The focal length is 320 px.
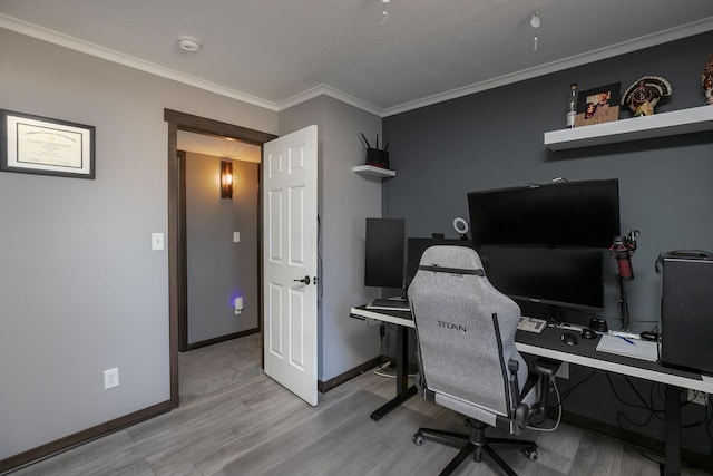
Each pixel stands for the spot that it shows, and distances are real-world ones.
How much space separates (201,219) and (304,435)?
2.71 metres

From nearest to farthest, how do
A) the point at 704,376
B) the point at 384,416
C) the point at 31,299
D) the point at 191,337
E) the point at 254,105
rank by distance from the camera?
the point at 704,376
the point at 31,299
the point at 384,416
the point at 254,105
the point at 191,337

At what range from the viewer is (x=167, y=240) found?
7.95 feet

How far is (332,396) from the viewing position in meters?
2.68

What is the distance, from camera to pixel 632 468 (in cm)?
184

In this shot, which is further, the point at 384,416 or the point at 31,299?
the point at 384,416

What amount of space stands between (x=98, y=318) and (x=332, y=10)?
2.37 meters

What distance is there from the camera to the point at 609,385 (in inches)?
83.7

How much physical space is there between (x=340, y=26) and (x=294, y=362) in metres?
2.41

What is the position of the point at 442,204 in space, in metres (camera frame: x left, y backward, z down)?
(-0.78, -2.93, -0.30)

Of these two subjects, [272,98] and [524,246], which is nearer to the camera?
[524,246]

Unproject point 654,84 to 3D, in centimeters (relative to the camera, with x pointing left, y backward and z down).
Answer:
(-177, -193, -91)

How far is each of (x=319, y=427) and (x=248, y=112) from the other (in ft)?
8.55

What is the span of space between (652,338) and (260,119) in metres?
3.24

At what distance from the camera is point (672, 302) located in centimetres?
148

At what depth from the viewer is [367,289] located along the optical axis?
3191 mm

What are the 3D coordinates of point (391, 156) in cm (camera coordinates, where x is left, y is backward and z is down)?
(-36, -329, -82)

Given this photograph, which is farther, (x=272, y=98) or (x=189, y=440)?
(x=272, y=98)

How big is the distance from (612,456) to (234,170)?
4.33 meters

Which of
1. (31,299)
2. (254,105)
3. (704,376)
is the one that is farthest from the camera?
(254,105)

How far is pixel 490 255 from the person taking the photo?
2.40 m

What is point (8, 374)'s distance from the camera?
1.83m

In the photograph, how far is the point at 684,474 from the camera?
181 centimetres
